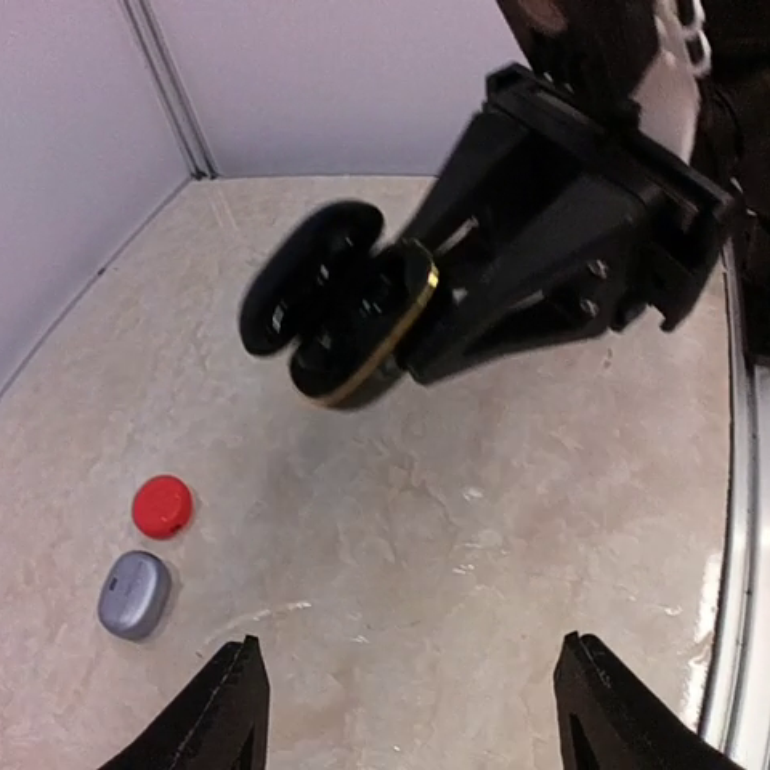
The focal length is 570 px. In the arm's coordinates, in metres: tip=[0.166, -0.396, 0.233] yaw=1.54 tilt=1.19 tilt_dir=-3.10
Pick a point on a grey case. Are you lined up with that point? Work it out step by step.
Grey case: at (135, 589)
Spot straight below the gripper: (483, 753)
Offset right in the image ≈ -0.218 m
Offset up in the image ≈ 0.096 m
Image right, in the arm's axes = (cos(yaw), sin(yaw)) = (cos(1.54), sin(1.54)) = (0.031, 1.000)
Image up, in the arm's axes = (-sin(yaw), cos(yaw)) = (-1.000, 0.031)
Move = offset right × image right + offset up × image up = -0.218 × (0.031, 1.000) + 0.096 × (-1.000, 0.031) = (-0.103, -0.215) m
Goal = tip + move = (0.166, -0.396) + (-0.103, -0.215) = (0.063, -0.611) m
Length of the move = √((-0.103)² + (-0.215)²) = 0.238 m
Lined up (within 0.02 m)? 0.238 ≥ 0.02, so no
